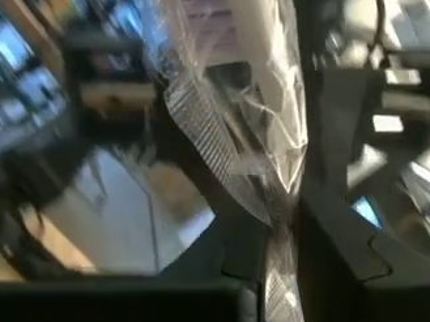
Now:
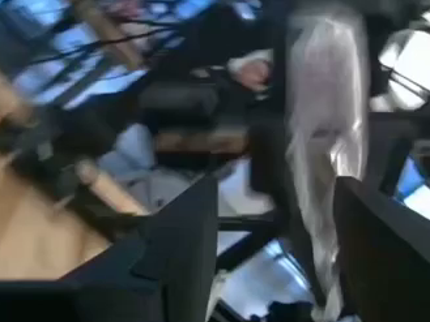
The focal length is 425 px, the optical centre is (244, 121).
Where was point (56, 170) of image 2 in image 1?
out of view
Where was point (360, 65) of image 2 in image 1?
moved
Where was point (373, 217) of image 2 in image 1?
on the gripper
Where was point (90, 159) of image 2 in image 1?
[36, 209]
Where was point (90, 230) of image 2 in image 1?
hidden
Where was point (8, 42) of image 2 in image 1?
out of view
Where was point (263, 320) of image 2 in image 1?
out of view
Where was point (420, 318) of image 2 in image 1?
on the gripper
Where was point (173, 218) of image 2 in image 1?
on the gripper
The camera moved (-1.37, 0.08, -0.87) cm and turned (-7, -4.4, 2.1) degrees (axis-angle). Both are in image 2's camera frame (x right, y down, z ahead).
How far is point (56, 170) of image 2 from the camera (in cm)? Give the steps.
Match in image 1: out of view, so can't triangulate
Depth ≈ 66.7 cm
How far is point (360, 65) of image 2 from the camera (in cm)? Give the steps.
Match in image 1: it moved, so can't triangulate
Depth ≈ 16.9 cm
